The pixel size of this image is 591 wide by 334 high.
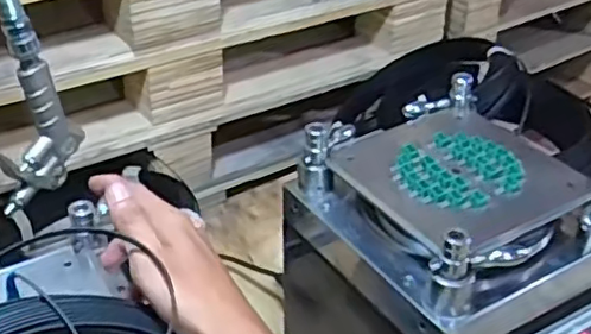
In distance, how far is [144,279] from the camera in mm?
455

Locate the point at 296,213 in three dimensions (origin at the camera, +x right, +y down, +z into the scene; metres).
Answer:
(0.000, 0.044, 0.706)

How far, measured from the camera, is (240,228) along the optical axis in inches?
40.74

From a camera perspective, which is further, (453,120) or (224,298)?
(453,120)

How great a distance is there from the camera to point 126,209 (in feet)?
1.590

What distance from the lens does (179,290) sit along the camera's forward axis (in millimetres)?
444

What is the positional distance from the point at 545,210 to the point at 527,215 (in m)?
0.020

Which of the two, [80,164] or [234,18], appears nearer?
[80,164]

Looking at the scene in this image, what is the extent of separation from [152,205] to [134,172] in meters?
0.610

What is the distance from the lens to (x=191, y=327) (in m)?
0.436

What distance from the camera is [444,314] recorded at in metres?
0.571

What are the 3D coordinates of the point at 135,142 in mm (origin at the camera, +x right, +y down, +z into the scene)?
(-228, -36, 1044)

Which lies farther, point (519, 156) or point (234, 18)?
point (234, 18)

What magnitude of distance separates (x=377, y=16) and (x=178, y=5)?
0.424m

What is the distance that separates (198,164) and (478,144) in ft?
1.858

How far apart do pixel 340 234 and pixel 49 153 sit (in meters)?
0.259

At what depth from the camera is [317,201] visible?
0.678 m

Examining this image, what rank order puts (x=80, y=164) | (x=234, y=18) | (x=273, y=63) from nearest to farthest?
1. (x=80, y=164)
2. (x=234, y=18)
3. (x=273, y=63)

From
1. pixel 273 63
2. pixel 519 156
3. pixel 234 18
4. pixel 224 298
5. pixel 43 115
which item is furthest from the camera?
pixel 273 63

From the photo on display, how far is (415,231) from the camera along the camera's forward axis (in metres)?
0.587

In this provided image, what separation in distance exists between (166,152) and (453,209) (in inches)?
22.80

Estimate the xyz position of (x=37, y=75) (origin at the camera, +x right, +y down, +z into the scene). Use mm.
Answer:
(-209, -74, 584)

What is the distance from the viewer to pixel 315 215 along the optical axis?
680 millimetres
